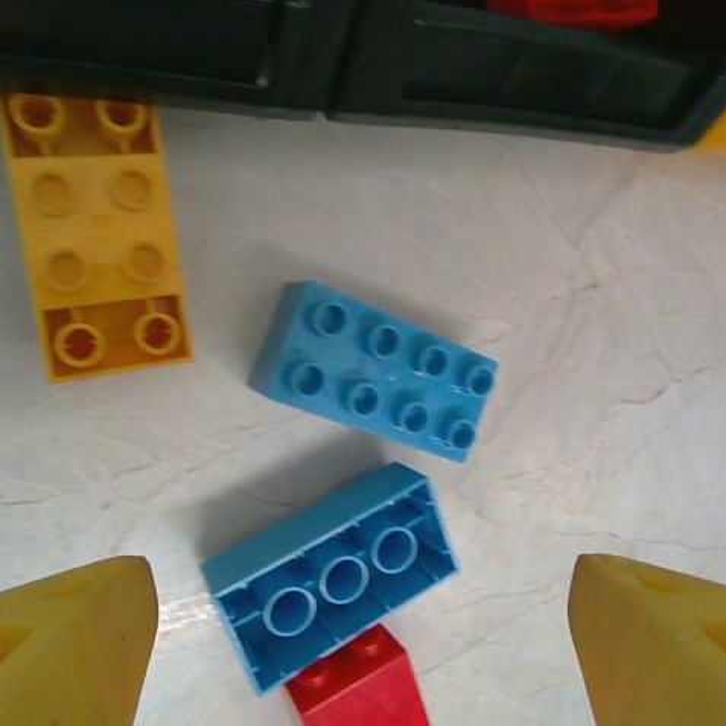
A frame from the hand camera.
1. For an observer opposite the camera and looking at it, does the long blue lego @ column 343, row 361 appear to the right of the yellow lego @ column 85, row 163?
no
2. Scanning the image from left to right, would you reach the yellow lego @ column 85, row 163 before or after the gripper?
before
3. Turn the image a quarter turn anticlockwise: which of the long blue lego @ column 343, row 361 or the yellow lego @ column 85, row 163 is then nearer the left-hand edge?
the yellow lego
